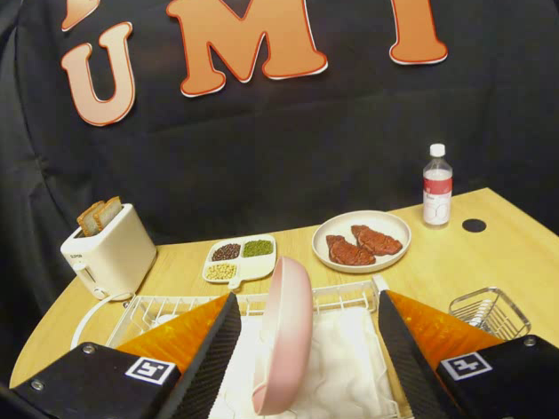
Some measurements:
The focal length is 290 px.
**is the camera less than 200 millimeters away from the white cloth seen at (350,371)
Write 1 for yes and 0 for no.**
0

**I'd like the distance from the camera to the spot at (443,26). Use millimetres. Digits only.**
460

**The spot at (403,158) — depth in millimetres? Digits only.**
637

